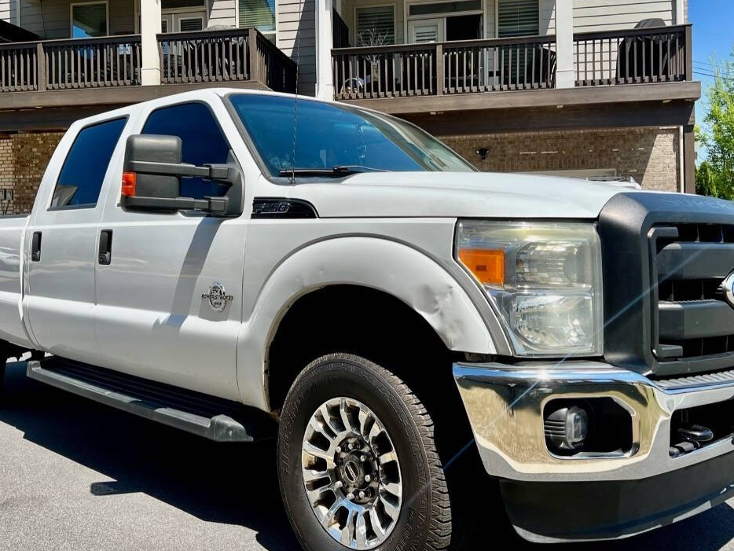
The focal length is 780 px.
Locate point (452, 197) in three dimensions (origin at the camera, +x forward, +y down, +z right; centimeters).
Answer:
(280, -28, 30)

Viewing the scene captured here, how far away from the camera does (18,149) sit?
1742 centimetres

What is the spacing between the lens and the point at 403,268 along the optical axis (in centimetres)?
284

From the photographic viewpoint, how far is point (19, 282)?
17.0 feet

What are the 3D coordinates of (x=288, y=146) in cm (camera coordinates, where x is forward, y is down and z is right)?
(380, -63, -39)

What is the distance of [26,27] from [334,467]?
16.9 metres

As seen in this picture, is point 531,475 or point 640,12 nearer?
point 531,475

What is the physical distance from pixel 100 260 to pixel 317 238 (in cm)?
175

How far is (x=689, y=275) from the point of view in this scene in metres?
2.86

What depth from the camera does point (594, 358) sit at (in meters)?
2.69

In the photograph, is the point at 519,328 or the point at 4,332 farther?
the point at 4,332

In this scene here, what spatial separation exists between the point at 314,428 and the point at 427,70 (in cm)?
1136

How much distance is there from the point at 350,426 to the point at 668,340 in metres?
1.22

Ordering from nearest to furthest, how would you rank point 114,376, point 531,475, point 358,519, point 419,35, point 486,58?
point 531,475
point 358,519
point 114,376
point 486,58
point 419,35

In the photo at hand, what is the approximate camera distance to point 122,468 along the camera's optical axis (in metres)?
4.72

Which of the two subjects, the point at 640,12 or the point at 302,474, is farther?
the point at 640,12

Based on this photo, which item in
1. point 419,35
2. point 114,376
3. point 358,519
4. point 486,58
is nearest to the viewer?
point 358,519

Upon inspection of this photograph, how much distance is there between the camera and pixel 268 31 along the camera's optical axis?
15.9 m

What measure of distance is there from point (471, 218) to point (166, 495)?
250 centimetres

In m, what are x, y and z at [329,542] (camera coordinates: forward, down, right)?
(3.14, 1.06, -0.15)

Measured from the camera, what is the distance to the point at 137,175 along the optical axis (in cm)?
353

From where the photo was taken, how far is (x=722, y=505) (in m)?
4.27

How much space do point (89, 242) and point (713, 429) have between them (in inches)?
131
